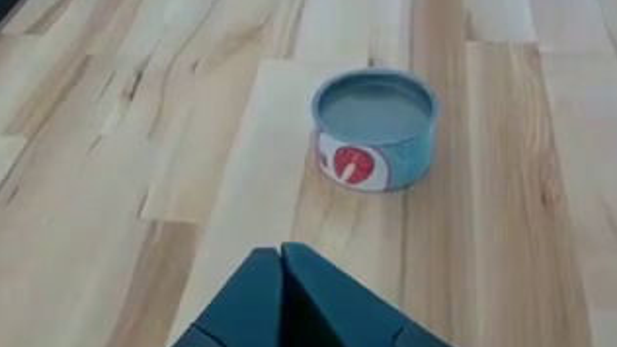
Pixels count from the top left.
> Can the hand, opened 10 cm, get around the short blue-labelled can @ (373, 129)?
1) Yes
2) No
1)
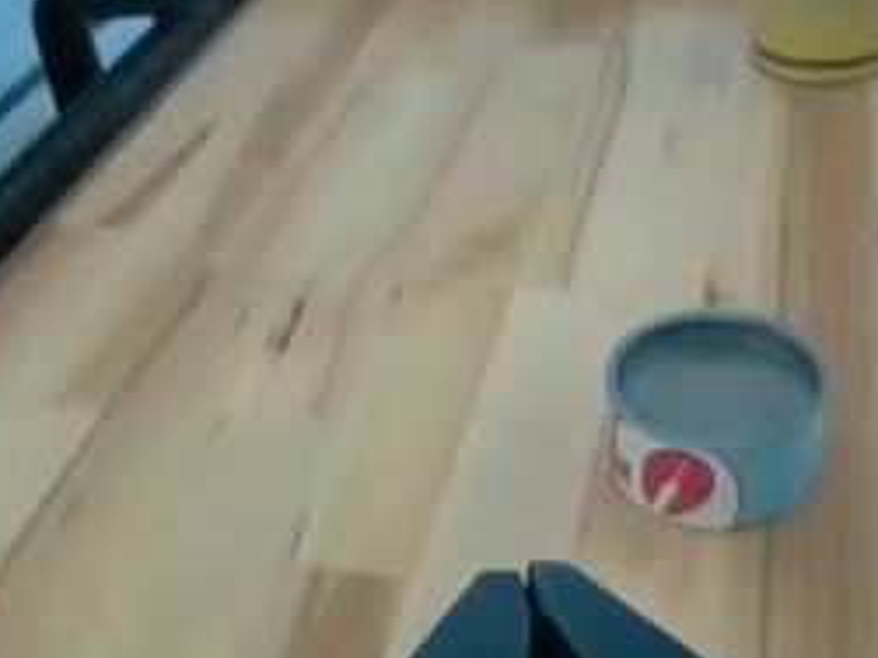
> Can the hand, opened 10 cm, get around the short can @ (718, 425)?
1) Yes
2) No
1)
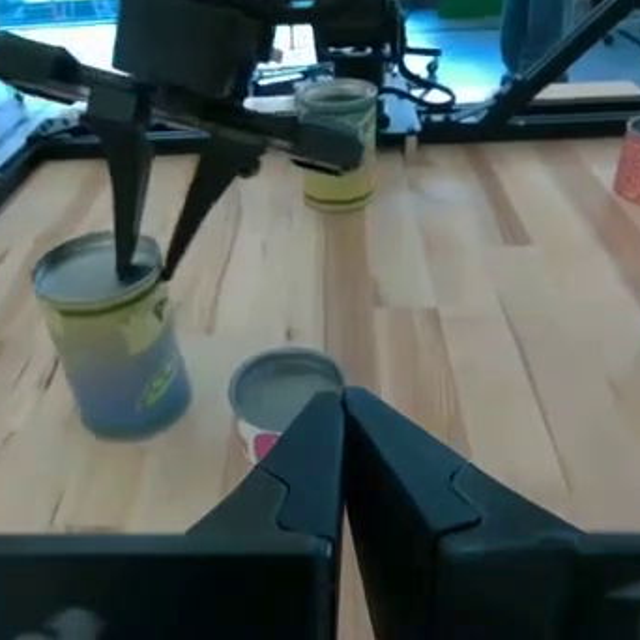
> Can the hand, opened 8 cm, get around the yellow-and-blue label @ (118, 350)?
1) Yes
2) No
1)
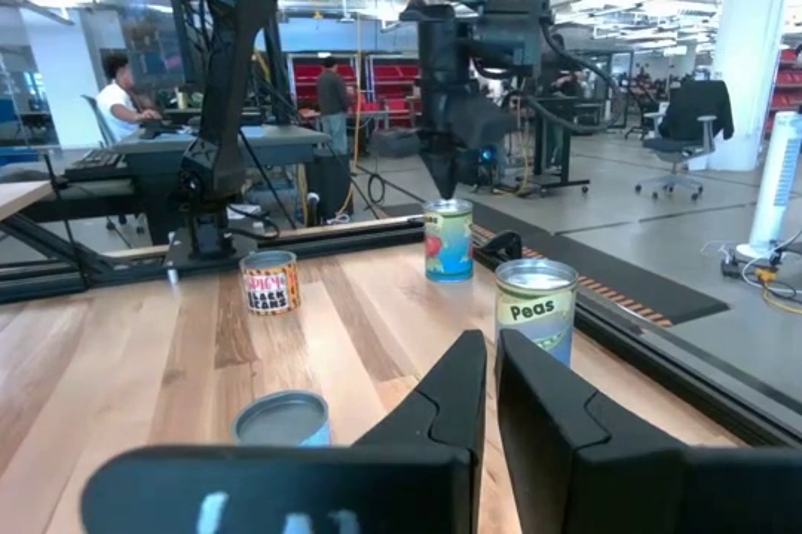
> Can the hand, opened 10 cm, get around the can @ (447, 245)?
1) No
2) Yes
2)
